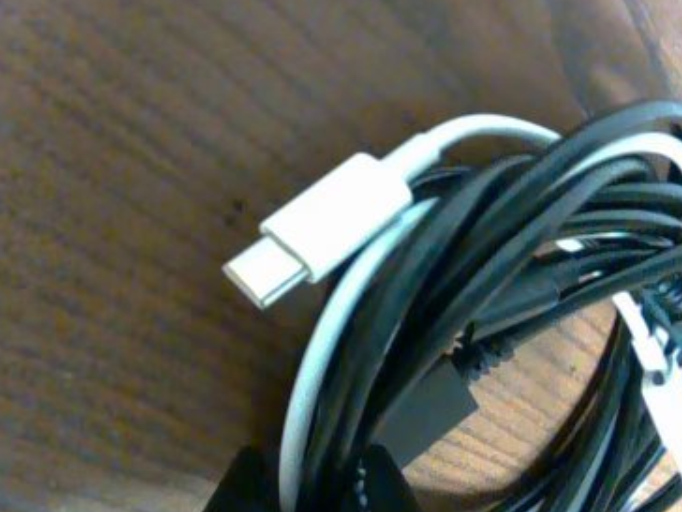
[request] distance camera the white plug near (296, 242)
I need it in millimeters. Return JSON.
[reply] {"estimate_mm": 83}
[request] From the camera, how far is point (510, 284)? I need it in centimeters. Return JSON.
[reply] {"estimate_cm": 10.5}
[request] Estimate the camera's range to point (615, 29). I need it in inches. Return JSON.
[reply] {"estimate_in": 4.3}
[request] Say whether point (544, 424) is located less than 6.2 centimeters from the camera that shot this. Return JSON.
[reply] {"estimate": false}
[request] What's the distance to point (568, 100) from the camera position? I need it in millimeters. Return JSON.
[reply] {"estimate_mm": 108}
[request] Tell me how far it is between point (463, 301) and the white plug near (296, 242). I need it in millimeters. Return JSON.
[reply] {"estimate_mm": 27}
